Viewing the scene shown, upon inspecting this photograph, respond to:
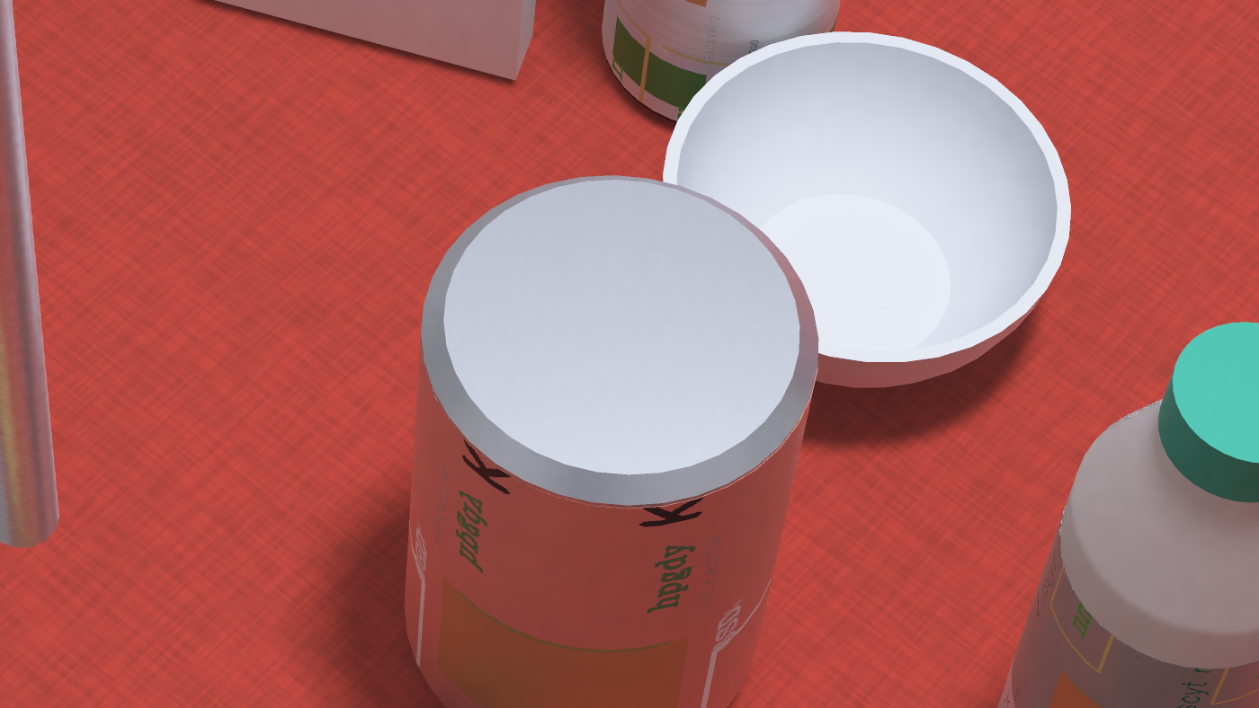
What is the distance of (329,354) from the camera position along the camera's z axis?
805 millimetres

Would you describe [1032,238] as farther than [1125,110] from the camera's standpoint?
No

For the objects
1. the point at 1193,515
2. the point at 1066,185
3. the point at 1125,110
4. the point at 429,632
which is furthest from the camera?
the point at 1125,110

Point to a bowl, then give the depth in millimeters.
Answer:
[884, 195], 836 millimeters

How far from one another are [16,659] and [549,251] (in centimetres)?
15.3

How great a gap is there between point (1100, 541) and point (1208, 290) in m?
0.17

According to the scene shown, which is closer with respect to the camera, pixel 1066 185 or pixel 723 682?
pixel 723 682

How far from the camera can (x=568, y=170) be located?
2.751 ft

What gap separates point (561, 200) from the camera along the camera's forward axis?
0.70 m

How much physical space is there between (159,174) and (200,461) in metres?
0.08

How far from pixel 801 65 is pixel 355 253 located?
108mm

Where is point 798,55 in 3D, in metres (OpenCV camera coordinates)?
(0.037, -0.066, 0.819)

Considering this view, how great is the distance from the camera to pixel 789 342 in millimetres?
683

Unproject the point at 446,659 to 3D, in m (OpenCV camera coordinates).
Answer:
(-0.037, 0.061, 0.739)

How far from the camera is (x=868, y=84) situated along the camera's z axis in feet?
2.72

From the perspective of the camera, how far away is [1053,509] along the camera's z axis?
798 mm

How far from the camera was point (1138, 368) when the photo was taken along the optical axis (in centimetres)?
82.0

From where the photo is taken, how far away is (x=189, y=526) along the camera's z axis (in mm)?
778
